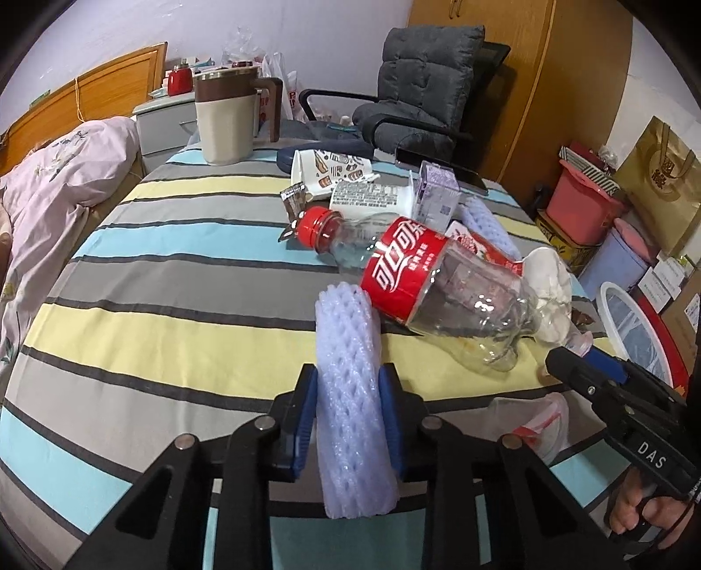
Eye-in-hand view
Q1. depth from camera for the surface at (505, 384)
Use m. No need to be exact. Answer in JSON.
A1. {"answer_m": 0.15}

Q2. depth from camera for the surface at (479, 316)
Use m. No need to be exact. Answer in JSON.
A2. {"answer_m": 0.13}

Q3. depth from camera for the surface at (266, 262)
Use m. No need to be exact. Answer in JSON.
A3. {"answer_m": 0.19}

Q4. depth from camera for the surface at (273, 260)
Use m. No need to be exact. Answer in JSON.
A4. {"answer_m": 0.19}

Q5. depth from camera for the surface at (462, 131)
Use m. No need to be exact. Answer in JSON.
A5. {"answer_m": 0.50}

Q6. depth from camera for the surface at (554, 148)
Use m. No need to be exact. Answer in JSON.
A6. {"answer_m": 0.53}

